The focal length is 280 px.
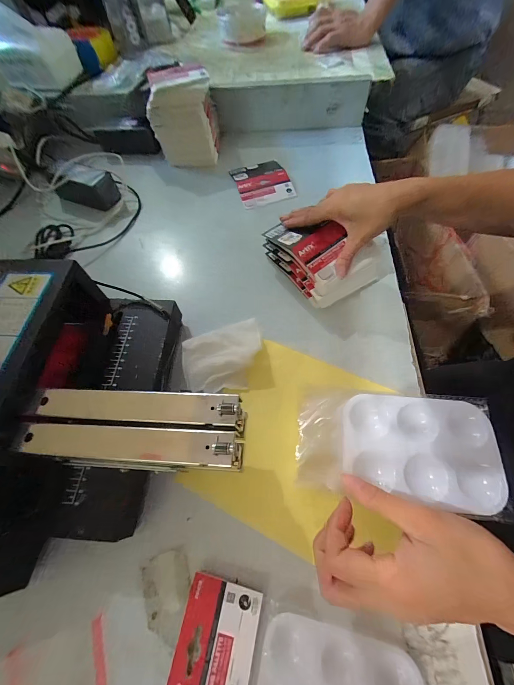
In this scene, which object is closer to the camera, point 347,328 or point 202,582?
point 202,582

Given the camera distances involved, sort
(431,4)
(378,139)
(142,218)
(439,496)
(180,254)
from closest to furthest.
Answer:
(439,496) → (180,254) → (142,218) → (431,4) → (378,139)

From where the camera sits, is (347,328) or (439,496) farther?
(347,328)

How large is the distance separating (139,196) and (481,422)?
63.6 cm

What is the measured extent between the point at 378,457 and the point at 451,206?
0.925ft

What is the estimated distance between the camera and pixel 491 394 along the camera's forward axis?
348 millimetres

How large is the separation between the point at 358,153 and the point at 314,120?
11.8cm

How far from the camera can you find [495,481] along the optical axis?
218mm

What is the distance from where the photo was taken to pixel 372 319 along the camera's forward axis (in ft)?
1.262

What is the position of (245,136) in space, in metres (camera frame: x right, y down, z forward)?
(-0.025, -0.453, 0.610)

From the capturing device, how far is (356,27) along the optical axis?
60.7cm

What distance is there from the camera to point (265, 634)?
0.760ft

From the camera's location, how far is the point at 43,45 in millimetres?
590

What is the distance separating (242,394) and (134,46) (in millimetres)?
903

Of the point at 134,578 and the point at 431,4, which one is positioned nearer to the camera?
the point at 134,578

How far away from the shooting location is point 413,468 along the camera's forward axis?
225 millimetres

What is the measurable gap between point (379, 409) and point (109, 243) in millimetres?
486

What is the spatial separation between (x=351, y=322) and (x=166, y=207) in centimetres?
40.8

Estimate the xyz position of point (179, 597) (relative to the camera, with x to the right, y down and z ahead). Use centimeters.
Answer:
(-7.1, 23.1, 25.3)

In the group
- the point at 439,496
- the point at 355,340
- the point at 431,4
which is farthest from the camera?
the point at 431,4

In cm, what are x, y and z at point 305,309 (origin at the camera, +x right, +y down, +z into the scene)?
(6.9, -4.7, 39.4)

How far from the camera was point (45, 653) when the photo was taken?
0.243 meters

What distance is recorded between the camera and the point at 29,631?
0.817ft
